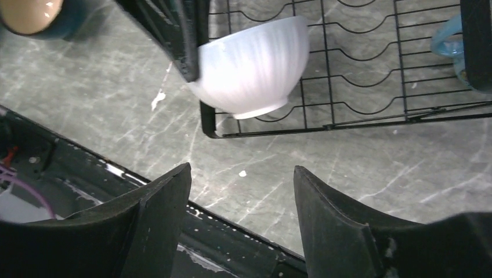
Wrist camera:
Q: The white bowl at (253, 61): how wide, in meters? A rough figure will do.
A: approx. 0.10 meters
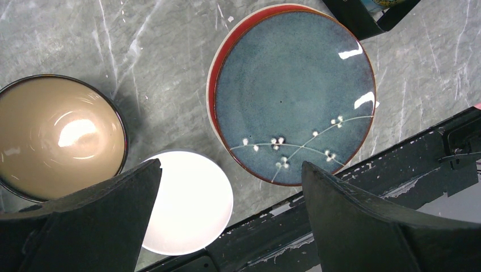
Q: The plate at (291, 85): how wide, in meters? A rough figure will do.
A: approx. 0.22 meters
